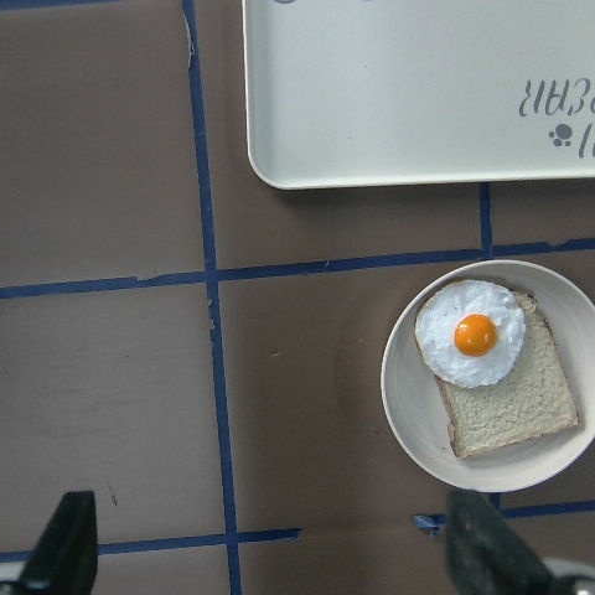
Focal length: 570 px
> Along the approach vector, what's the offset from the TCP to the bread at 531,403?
0.326 m
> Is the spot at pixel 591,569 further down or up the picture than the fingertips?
Down
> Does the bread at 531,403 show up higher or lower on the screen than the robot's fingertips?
Higher
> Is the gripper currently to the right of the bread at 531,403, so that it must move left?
No
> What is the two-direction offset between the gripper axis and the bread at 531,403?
0.249 m to the right, then 0.068 m down
